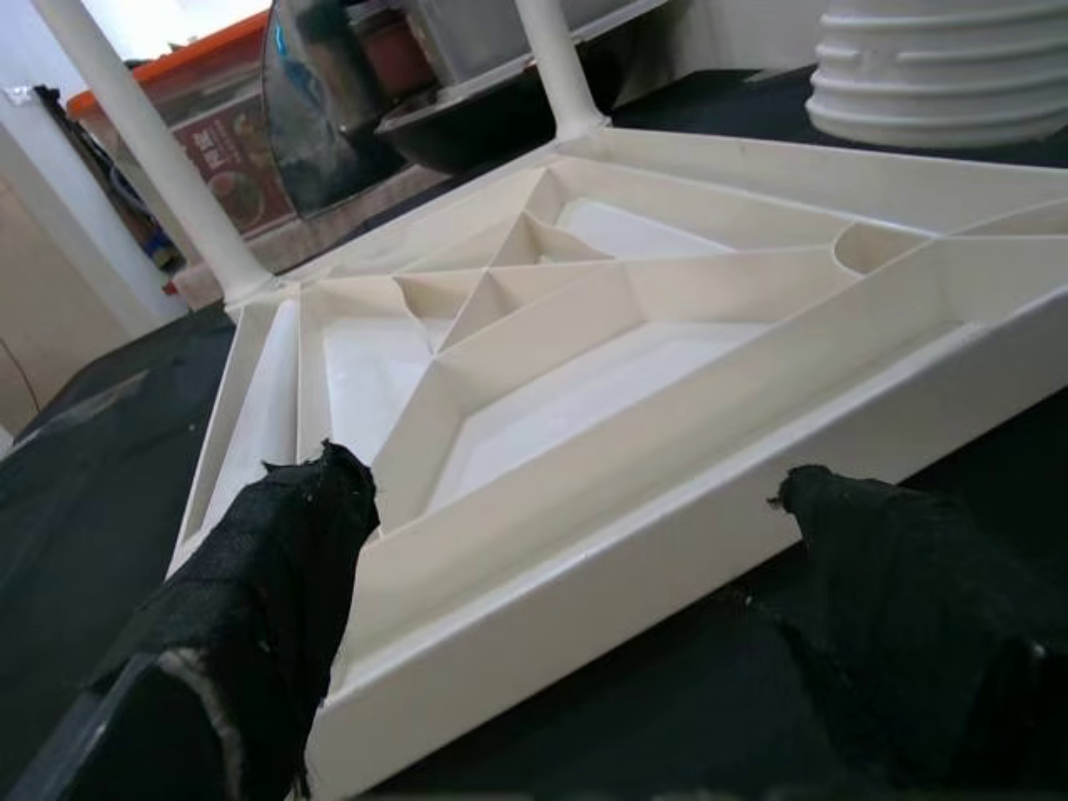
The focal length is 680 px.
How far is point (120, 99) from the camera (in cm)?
49.1
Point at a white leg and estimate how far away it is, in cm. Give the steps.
Pixel: (179, 184)
Edges: (133, 153), (167, 131)
Apparent size = √((167 − 133)² + (153 − 131)²) = 40 px
Physical size ≈ 3.1 cm
Depth = focal length × physical size / apparent size = 680 × 3.1 / 40 = 52.7 cm
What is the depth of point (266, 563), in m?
0.07
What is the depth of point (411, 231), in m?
0.54
